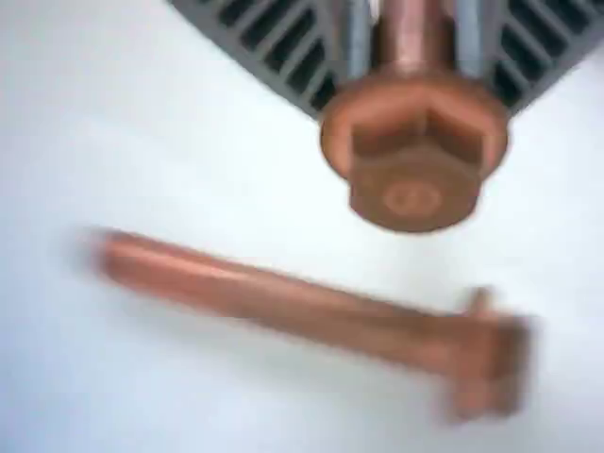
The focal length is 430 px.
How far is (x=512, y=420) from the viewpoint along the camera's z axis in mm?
211

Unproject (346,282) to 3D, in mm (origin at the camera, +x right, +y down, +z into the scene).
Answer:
(23, 26, 179)

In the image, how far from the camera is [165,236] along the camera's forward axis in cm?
16.7

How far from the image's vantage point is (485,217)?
0.540 ft

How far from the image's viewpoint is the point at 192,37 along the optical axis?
13.5 centimetres

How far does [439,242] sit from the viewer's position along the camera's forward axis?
0.170m

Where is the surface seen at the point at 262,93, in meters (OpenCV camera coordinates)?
(-0.010, -0.042, 0.142)

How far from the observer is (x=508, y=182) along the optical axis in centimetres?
15.7

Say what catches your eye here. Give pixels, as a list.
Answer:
- copper bolt (415,161)

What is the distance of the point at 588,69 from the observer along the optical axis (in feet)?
0.455

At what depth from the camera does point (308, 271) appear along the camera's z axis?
176 millimetres
